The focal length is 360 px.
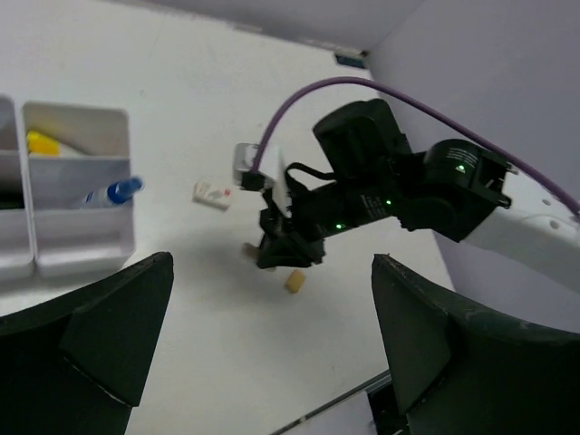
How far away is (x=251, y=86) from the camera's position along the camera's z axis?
674 millimetres

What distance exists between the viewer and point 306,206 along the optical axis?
1.266 ft

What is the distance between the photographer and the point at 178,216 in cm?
51.5

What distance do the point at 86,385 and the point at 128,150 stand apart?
1.120ft

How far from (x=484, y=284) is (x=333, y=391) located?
455 millimetres

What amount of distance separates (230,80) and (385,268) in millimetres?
606

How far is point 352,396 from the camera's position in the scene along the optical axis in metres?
0.57

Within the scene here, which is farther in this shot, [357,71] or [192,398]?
[357,71]

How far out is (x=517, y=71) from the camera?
2.267 ft

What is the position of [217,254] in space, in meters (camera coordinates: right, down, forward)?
(-0.098, 0.049, 0.527)

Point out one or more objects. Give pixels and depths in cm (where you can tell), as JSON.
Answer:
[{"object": "blue-capped clear glue bottle", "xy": [110, 193]}, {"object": "white translucent plastic organizer box", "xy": [77, 236], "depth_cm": 43.4}]

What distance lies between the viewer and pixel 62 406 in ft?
0.25

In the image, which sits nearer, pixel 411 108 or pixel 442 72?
pixel 442 72

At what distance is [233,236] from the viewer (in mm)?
550

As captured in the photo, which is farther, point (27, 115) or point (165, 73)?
point (165, 73)

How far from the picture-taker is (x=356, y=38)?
88.8 cm

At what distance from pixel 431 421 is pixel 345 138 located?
0.874 ft

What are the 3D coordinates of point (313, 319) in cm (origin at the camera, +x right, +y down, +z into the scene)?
(4.8, 15.9, 57.6)
